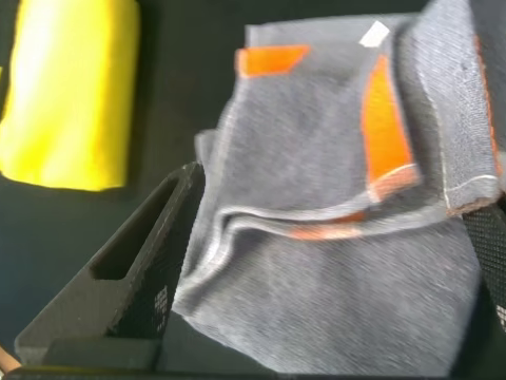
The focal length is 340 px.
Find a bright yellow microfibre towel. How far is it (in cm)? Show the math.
Pixel: (60, 146)
Edge pixels: (10, 86), (132, 97)
Size in pixels = √((132 − 10)² + (97 − 86)²) = 122 px
True size ≈ 9.6 cm
Distance from the camera = focal length × true size ÷ size in pixels = 340 × 9.6 ÷ 122 = 26.8 cm
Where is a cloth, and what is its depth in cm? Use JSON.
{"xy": [350, 151], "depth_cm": 16.6}
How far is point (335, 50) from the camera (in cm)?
17.5
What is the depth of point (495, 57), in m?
0.141
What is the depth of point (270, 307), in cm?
18.1
